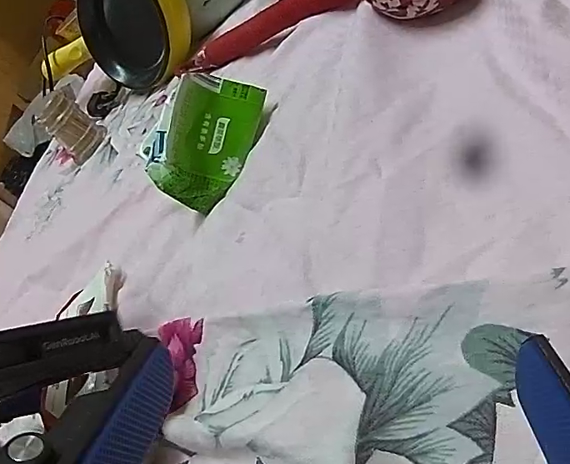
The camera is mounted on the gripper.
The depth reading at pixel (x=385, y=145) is 9.6 inches.
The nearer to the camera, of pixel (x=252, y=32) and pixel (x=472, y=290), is pixel (x=472, y=290).
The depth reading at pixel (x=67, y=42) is 23.1 inches.
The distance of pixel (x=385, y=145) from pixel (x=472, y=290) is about 3.7 inches.
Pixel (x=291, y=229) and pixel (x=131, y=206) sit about 7.1 inches from each other.
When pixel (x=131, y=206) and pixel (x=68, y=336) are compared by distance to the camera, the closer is pixel (x=68, y=336).
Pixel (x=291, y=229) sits 9.8 inches from the camera.
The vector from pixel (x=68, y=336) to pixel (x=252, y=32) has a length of 11.5 inches.
